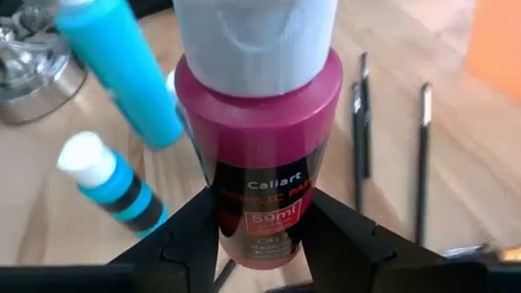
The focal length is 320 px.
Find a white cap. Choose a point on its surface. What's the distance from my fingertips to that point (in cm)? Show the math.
Where the fingertips would meet: pixel (263, 196), depth ≈ 10.9 cm
White cap: pixel (86, 160), depth ≈ 17.9 cm
Ahead = object depth − fingertip depth = 17.9 − 10.9 = 7.0 cm
Right of the fingertips ≈ -9.4 cm
Down from the fingertips ≈ -0.8 cm
Total distance = √(ahead² + right² + down²) = √(7.0² + (-9.4)² + (-0.8)²) = 11.7 cm
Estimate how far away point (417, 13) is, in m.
0.334
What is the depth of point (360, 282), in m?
0.064
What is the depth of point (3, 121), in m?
0.378
